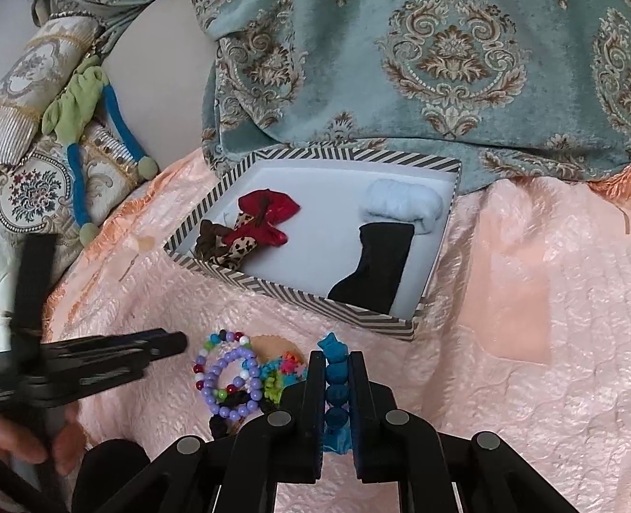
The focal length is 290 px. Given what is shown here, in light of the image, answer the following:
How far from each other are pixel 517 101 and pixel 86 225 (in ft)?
2.927

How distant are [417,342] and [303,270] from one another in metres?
0.140

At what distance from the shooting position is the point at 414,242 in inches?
11.31

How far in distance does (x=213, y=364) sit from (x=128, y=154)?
2.650ft

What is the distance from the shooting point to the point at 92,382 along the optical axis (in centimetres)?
11.7

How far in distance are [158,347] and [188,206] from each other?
0.355 metres

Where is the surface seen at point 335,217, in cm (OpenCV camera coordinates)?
(2.4, -4.7, 34.7)

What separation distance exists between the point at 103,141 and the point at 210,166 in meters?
0.518

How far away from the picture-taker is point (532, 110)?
277 millimetres

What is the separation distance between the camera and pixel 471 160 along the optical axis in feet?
1.124

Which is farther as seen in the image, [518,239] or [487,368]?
[518,239]

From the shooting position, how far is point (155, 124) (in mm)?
681

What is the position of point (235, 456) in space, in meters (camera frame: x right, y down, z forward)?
(-0.021, 0.048, 0.058)

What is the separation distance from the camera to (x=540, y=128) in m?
0.282

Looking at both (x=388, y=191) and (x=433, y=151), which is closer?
(x=388, y=191)

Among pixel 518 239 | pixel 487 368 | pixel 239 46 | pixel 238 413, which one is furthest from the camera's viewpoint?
pixel 239 46

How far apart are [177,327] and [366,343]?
0.208 m

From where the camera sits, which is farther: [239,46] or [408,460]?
[239,46]

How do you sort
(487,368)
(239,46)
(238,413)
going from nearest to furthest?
(487,368) < (238,413) < (239,46)

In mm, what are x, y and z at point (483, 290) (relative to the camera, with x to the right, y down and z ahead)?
(141, 26, 216)

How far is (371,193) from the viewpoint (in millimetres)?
306

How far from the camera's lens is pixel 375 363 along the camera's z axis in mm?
216

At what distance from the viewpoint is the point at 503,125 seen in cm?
31.1
